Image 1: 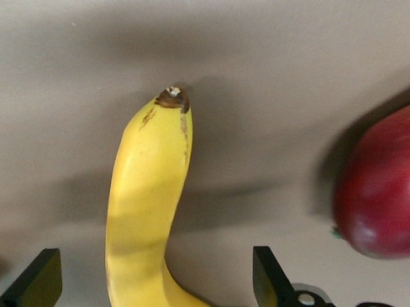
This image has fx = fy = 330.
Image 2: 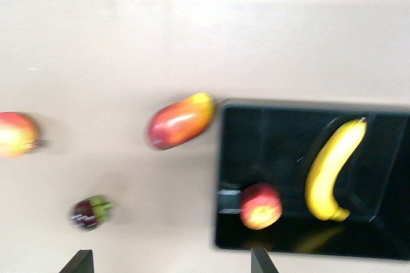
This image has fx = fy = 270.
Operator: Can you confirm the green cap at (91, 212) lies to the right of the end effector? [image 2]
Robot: no
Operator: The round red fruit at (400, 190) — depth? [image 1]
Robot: 14.1 centimetres
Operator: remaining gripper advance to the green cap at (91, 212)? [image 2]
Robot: 32.7 centimetres
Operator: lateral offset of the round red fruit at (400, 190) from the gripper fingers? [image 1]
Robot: right: 10.7 centimetres
